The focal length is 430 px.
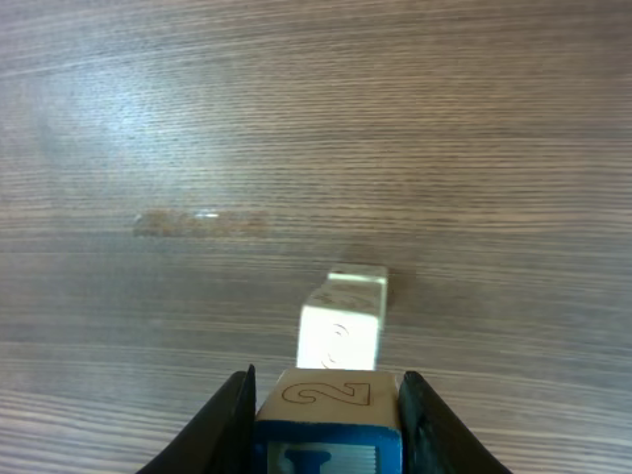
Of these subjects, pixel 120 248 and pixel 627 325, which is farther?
pixel 120 248

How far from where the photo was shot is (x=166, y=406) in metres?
0.292

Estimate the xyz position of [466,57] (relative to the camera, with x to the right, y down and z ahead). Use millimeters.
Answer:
(82, -97, 227)

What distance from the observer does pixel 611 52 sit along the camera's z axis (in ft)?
0.699

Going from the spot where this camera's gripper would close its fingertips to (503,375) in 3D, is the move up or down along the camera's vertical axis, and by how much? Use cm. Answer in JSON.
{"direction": "down", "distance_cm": 4.6}

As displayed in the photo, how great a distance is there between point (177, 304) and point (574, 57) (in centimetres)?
27.2

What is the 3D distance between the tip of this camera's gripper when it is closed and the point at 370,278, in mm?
133

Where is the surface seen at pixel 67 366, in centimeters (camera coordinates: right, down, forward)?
(-17.5, 9.1, 30.4)

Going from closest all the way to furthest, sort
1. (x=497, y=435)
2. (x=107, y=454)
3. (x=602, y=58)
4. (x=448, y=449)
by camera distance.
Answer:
(x=448, y=449) < (x=602, y=58) < (x=497, y=435) < (x=107, y=454)

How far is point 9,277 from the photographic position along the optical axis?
0.305 meters

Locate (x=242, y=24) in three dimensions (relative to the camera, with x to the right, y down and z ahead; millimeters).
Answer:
(-42, -124, 250)

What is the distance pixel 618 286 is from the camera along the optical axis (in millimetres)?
226

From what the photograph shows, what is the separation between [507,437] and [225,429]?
237mm

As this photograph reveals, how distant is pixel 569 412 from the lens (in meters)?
0.240

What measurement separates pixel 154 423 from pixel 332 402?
0.252 m

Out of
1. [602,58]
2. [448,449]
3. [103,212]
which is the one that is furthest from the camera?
[103,212]

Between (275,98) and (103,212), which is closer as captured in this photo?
(275,98)

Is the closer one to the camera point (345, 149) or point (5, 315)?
point (345, 149)

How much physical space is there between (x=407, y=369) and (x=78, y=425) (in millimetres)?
238

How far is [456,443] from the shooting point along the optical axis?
0.062 metres

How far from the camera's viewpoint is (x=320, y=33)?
24.1 cm

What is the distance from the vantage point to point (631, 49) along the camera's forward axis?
21.1 centimetres

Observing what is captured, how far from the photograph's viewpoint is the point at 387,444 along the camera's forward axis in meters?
0.081

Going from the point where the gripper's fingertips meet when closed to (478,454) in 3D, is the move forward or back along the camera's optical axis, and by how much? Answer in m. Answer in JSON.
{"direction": "back", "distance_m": 0.035}

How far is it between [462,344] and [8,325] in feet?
1.027

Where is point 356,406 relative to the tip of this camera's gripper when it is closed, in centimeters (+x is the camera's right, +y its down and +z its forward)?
(0.6, 0.1, -0.6)

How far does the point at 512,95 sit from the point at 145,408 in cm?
30.4
